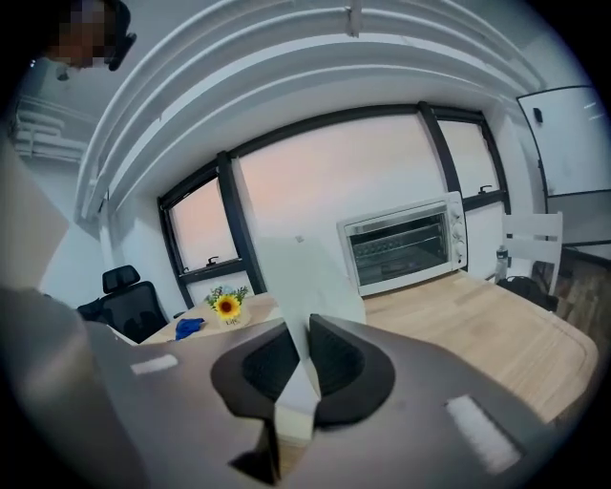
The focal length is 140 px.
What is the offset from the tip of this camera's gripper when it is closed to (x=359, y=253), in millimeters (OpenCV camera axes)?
(162, -26, 299)

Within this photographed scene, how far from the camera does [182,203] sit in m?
1.09

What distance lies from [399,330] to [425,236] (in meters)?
0.29

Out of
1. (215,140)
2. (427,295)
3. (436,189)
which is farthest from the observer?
(436,189)

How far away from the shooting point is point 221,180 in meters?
0.94

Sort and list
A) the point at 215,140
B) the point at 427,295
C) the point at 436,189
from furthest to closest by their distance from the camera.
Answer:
the point at 436,189 → the point at 215,140 → the point at 427,295

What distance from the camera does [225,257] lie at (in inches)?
44.37

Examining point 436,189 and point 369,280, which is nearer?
point 369,280

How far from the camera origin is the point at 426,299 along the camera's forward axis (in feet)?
1.06

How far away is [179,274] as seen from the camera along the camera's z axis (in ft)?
3.79

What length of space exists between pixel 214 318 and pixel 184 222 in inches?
42.34

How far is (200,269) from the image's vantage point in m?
1.14

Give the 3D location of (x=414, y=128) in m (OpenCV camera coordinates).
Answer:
(0.845, -0.908, 0.777)

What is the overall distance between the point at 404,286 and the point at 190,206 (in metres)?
1.62

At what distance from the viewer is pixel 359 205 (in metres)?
0.94

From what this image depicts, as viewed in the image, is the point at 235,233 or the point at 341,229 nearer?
the point at 341,229

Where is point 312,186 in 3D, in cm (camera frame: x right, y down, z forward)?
(4.2, -40.3, 96.0)

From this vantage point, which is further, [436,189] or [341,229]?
[436,189]

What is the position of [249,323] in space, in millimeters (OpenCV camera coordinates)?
(-213, 295, 477)

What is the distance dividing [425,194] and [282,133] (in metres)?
1.14

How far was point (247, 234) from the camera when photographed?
41.00 inches

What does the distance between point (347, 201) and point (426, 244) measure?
0.65m

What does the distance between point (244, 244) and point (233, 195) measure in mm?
371

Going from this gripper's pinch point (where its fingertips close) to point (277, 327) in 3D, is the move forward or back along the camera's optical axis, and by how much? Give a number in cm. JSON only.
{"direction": "back", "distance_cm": 1.9}

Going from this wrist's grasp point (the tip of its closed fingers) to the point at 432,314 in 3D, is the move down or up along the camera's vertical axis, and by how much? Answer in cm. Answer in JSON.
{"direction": "down", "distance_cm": 11.8}

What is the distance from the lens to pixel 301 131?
2.938 feet

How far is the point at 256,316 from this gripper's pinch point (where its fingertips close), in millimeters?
516
